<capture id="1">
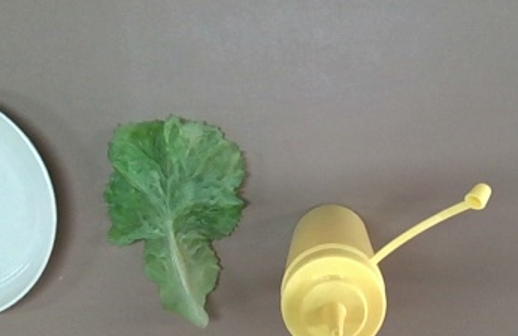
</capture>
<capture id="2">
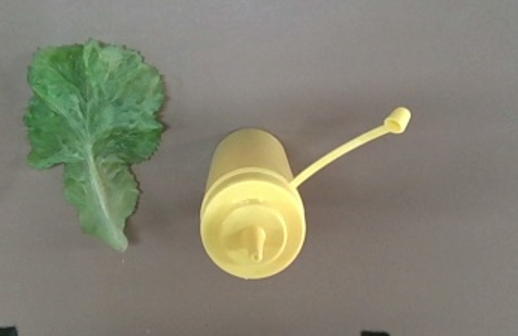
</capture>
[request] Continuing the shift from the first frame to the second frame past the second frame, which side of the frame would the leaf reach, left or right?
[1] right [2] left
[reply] 2
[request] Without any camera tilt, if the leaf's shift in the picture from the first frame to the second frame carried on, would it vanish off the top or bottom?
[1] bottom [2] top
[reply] 2
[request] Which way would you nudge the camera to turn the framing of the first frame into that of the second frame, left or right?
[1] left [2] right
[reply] 2
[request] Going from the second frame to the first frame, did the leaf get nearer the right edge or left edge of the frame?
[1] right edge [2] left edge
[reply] 1
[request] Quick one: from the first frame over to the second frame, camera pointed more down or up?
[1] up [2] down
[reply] 2
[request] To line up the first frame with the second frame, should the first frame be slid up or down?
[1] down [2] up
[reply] 2
